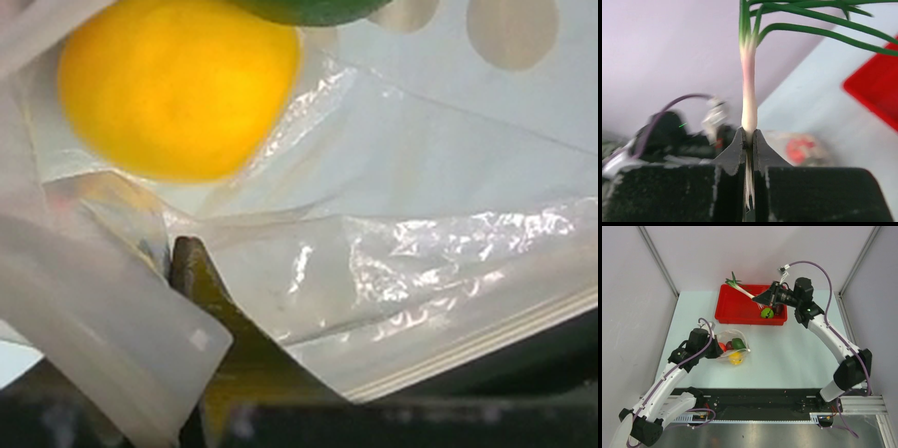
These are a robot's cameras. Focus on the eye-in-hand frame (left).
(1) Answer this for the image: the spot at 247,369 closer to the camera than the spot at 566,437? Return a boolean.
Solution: false
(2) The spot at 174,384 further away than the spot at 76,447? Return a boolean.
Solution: true
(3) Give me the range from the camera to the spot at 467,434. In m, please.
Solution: Somewhere near 0.036 m.
